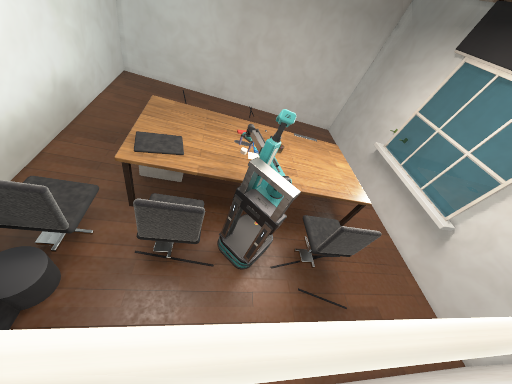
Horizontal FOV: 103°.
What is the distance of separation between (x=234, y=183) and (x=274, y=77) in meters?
3.048

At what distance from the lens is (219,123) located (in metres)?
2.815

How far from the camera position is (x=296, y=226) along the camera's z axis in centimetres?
302.3

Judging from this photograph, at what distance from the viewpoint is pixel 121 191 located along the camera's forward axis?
2480 millimetres

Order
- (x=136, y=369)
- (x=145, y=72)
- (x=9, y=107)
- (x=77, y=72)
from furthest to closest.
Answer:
(x=145, y=72)
(x=77, y=72)
(x=9, y=107)
(x=136, y=369)

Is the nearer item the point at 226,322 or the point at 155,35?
the point at 226,322

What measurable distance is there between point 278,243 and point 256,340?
8.865 feet

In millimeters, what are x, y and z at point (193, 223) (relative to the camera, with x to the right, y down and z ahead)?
(-482, 243, 1581)

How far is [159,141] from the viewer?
2146 mm

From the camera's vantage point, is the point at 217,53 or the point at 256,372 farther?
the point at 217,53

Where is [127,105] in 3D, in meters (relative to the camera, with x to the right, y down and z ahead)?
(-2.278, -1.534, 3.630)

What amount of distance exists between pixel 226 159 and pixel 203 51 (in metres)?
3.273

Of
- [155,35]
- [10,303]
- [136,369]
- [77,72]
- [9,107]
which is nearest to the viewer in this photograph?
[136,369]

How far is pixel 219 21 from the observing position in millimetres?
3923

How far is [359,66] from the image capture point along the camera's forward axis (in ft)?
15.440

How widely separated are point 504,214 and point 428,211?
672 mm

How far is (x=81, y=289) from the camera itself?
5.736 ft

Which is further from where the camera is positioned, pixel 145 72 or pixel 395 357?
pixel 145 72

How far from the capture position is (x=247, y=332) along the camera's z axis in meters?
0.105

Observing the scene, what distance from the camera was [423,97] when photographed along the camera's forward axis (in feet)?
11.193

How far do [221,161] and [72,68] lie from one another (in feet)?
8.406

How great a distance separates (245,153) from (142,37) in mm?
3627

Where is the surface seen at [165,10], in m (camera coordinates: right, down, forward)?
(-1.657, -3.323, 3.749)
